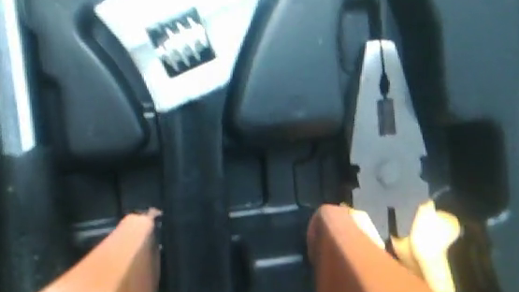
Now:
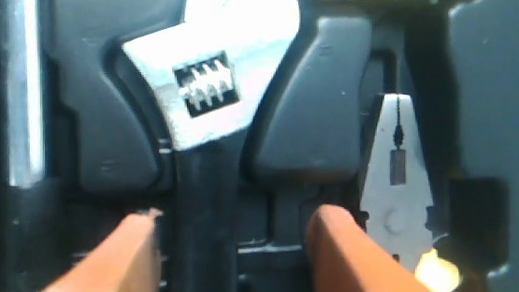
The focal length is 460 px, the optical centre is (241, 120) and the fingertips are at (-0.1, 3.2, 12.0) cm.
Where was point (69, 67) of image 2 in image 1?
[47, 36]
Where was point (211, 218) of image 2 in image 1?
[199, 179]
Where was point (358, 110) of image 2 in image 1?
[337, 59]
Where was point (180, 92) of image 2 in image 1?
[156, 53]
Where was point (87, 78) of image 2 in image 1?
[65, 45]
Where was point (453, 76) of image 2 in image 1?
[433, 15]
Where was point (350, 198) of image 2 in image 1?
[341, 154]
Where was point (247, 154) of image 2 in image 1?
[229, 113]
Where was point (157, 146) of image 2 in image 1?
[141, 110]
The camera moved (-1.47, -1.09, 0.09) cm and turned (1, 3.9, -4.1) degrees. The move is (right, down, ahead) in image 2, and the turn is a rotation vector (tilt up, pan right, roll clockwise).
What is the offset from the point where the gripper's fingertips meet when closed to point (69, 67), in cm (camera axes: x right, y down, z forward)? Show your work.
Match in image 1: (47, 36)
Lens distortion: small
Corrected for the turn = (47, 36) rotated by (-1, -3.9, 4.1) degrees = (16, 27)
Parallax in x = 16 − 69 = -53 px
Pixels from centre = 16 − 241 = -225 px
Depth = (focal length × move right − pixels from centre × move ahead) / parallax = (460 × (-1.47) − (-225) × 0.09) / (-53) = (-676.2 − (-20.25)) / (-53) = -655.95 / (-53) = 12.4 cm
Right of the camera = (x − centre x) × depth / focal length = (69 − 241) × 12.4 / 460 = -4.6 cm
Down from the camera = (y − centre y) × depth / focal length = (67 − 120) × 12.4 / 460 = -1.4 cm
From the fingertips = (right, down, depth) − fingertips = (-4.6, -1.4, 12.4) − (-0.1, 3.2, 12.0) = (-4.5, -4.6, 0.4) cm
Between the fingers? no
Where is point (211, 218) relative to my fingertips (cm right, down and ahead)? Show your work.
Match in image 1: (199, 179)
Lens distortion: small
Corrected for the turn = (199, 179) rotated by (-1, -3.9, 4.1) degrees = (163, 183)
Parallax in x = 163 − 211 = -48 px
Pixels from centre = 163 − 241 = -78 px
Depth = (focal length × move right − pixels from centre × move ahead) / parallax = (460 × (-1.47) − (-78) × 0.09) / (-48) = (-676.2 − (-7.02)) / (-48) = -669.18 / (-48) = 13.9 cm
Right of the camera = (x − centre x) × depth / focal length = (211 − 241) × 13.9 / 460 = -0.9 cm
Down from the camera = (y − centre y) × depth / focal length = (218 − 120) × 13.9 / 460 = 3.0 cm
From the fingertips = (right, down, depth) − fingertips = (-0.9, 3.0, 13.9) − (-0.1, 3.2, 12.0) = (-0.8, -0.2, 1.9) cm
Between the fingers? no
